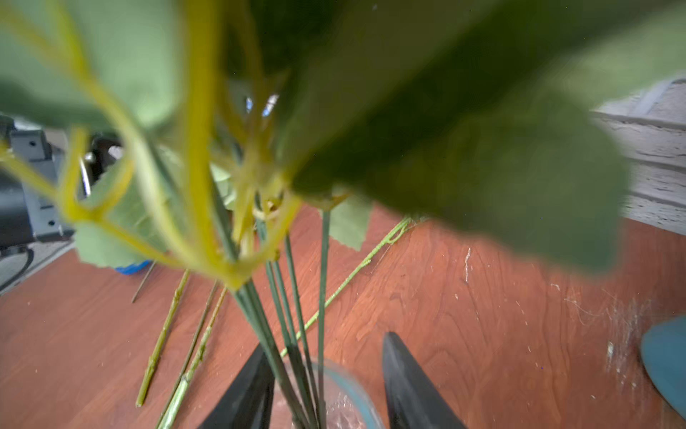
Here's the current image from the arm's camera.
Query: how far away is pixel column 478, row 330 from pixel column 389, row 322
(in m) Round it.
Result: Just about 0.10 m.
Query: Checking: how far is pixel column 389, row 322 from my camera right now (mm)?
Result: The depth is 294 mm.
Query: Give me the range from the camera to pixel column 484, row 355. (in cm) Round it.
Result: About 26 cm from the camera.
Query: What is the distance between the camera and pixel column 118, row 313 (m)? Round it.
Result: I'd say 0.36 m.
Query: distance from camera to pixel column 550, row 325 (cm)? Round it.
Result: 27 cm from the camera.
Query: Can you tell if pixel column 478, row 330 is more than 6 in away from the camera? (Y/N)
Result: Y.
